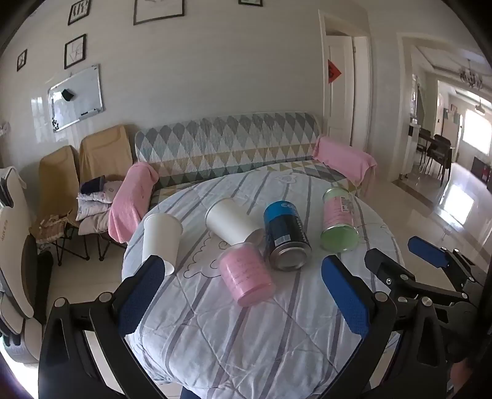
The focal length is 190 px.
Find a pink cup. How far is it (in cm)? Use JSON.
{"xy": [246, 277], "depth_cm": 21.6}
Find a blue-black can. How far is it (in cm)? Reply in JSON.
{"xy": [287, 249], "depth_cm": 25.4}
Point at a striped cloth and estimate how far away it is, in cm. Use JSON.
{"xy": [287, 345], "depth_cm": 17.6}
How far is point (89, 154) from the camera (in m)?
1.162
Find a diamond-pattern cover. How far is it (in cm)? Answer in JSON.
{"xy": [190, 151], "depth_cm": 134.0}
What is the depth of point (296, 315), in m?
0.211
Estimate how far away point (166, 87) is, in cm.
122.0
